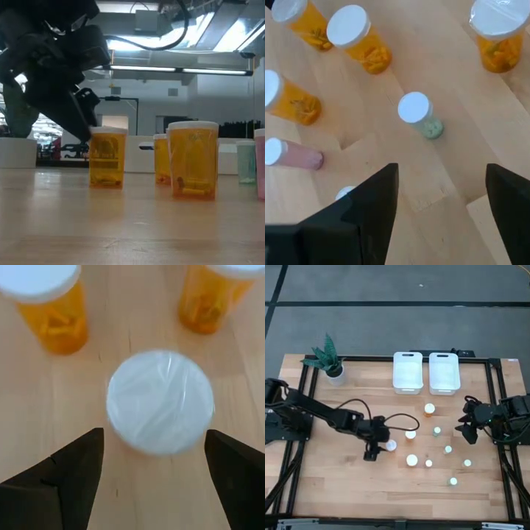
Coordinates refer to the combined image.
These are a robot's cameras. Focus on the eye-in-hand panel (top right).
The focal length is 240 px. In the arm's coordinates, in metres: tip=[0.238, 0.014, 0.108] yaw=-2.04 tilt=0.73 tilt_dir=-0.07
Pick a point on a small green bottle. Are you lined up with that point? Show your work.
Small green bottle: at (418, 114)
Where the gripper would land if lowered straight down: (475, 188)
Gap right in the picture ≈ -0.033 m
Gap up in the picture ≈ 0.053 m
Picture right, in the arm's axes = (cos(yaw), sin(yaw)) = (cos(-2.04), sin(-2.04)) = (-0.452, -0.892)
Picture up, in the arm's axes = (-sin(yaw), cos(yaw)) = (0.892, -0.452)
Move = gap right · picture right + gap up · picture up = -0.033 · (-0.452, -0.892) + 0.053 · (0.892, -0.452) = (0.062, 0.005) m
Goal = tip + move = (0.238, 0.014) + (0.062, 0.005) = (0.300, 0.019) m
Length of the move = √(0.062² + 0.005²) = 0.062 m
Lined up (within 0.02 m)? 0.062 ≥ 0.02, so no
